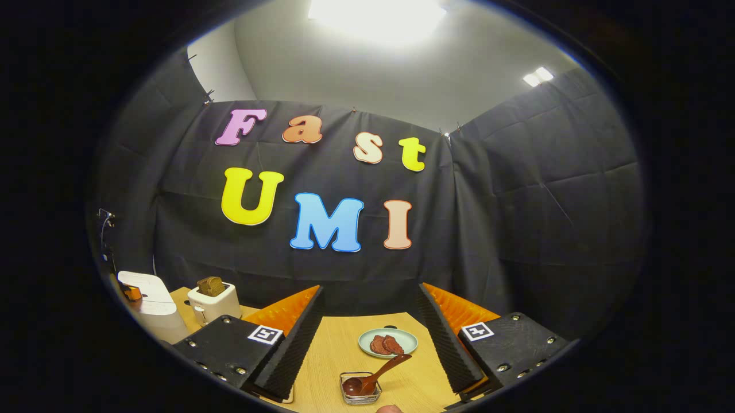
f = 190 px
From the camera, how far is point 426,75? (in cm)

Approximately 177.9 cm

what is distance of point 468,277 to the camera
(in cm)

Approximately 86.4 cm

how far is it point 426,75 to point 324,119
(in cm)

Approximately 189.2 cm

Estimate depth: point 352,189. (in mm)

Approximately 1029 mm

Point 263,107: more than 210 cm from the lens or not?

No

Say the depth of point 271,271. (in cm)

Approximately 79.3 cm

